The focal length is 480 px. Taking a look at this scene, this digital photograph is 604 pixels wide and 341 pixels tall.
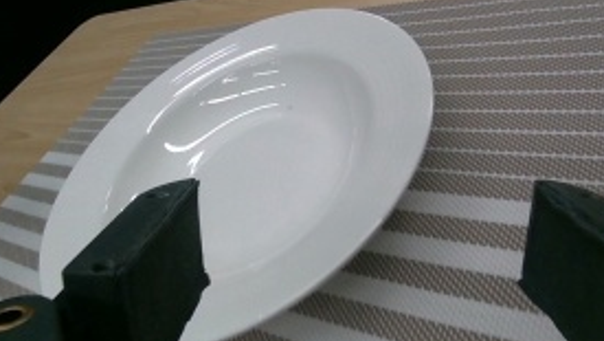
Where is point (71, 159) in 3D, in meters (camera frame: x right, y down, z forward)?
(-0.179, -0.008, 0.380)

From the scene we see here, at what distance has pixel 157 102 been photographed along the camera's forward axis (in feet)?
1.00

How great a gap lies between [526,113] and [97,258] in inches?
7.74

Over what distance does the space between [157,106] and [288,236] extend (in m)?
0.13

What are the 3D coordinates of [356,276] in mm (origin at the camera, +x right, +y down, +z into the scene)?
(23, 44, 197)

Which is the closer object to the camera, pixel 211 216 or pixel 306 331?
pixel 306 331

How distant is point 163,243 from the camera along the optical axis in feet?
0.26

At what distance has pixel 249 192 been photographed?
0.26 m

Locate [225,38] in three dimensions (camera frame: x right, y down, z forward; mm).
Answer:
(-49, -85, 312)

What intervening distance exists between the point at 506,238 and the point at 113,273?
0.500ft

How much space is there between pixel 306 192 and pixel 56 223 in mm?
134

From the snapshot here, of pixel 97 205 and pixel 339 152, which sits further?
pixel 97 205

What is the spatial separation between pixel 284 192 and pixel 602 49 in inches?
6.57

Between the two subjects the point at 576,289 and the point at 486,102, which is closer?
the point at 576,289

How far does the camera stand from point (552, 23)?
0.24 meters

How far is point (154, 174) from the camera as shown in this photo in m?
0.29

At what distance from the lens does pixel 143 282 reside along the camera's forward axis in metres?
0.07

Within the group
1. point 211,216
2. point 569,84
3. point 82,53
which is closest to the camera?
point 569,84

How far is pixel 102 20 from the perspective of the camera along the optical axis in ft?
1.90

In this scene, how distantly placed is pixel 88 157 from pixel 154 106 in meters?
0.05

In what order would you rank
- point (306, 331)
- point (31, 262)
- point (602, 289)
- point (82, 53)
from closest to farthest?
1. point (602, 289)
2. point (306, 331)
3. point (31, 262)
4. point (82, 53)

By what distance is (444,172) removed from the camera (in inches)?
8.31

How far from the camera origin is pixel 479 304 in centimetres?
16.6
